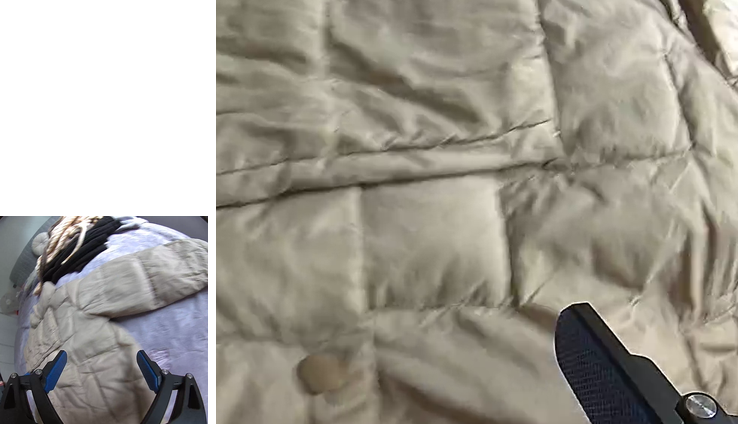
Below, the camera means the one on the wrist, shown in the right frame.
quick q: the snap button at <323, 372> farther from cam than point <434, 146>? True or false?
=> False.
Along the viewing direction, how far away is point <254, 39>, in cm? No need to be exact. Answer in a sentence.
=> The camera's distance to point <254, 39> comes out to 16 centimeters.
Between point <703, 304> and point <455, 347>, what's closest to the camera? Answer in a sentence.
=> Looking at point <703, 304> and point <455, 347>, the camera sits closer to point <455, 347>.
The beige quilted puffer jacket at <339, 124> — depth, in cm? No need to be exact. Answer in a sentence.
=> The beige quilted puffer jacket at <339, 124> appears at a camera distance of 16 centimeters.
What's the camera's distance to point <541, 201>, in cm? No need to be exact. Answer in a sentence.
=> Relative to the camera, point <541, 201> sits at a depth of 19 centimeters.
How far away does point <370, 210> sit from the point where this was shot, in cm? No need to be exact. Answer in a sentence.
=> Looking through the camera, point <370, 210> is about 17 centimeters away.
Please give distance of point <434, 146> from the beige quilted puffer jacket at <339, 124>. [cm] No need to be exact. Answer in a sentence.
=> The direct distance between point <434, 146> and the beige quilted puffer jacket at <339, 124> works out to 4 centimeters.
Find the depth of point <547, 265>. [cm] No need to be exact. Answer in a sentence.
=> From where the picture was taken, point <547, 265> is about 18 centimeters away.
